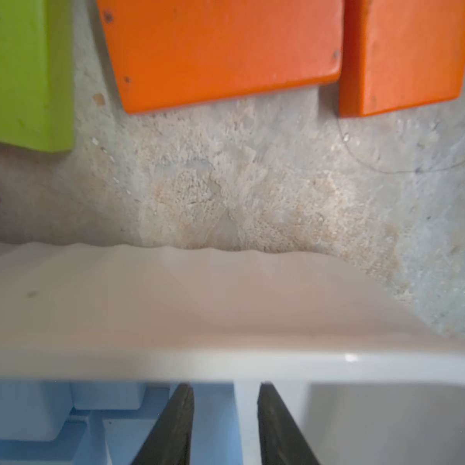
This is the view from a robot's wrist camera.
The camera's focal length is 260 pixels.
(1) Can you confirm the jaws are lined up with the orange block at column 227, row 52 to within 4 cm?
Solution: no
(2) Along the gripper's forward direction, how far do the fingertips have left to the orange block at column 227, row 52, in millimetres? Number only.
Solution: 21
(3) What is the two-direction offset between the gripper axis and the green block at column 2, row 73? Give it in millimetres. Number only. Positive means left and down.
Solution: +60, -95
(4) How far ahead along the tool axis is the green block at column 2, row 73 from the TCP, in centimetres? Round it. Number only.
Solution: 2
